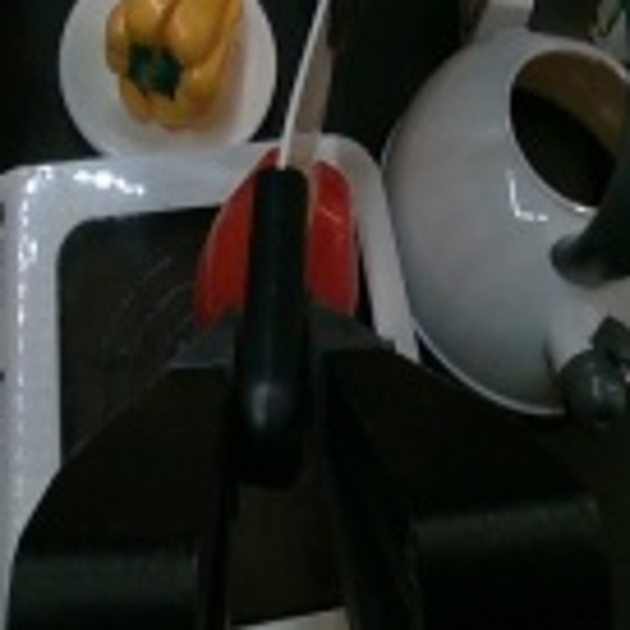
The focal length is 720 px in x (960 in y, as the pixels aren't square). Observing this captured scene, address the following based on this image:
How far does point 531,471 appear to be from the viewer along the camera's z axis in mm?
83

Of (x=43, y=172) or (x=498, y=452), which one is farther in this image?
(x=43, y=172)

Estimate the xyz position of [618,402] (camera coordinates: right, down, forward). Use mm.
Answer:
(94, 20, 237)

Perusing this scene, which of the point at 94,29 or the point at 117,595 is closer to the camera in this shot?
the point at 117,595

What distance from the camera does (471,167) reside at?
0.265 meters

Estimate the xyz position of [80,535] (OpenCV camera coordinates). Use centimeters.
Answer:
(-2.4, 1.7, 7.4)

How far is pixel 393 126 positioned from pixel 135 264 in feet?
0.446

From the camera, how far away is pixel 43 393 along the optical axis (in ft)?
0.795

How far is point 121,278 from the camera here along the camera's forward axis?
0.261 meters

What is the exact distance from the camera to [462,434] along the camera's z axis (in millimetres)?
91

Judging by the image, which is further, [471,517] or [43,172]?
[43,172]

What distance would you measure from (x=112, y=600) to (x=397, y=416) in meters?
0.041

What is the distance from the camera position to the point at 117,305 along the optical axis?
258mm

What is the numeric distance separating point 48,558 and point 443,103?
236 millimetres

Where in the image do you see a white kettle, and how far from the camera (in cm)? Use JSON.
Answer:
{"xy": [535, 195], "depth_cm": 25.4}

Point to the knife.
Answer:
(315, 71)

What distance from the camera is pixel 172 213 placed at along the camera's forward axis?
10.72 inches

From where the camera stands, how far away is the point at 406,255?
11.11 inches

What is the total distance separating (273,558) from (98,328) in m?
0.086
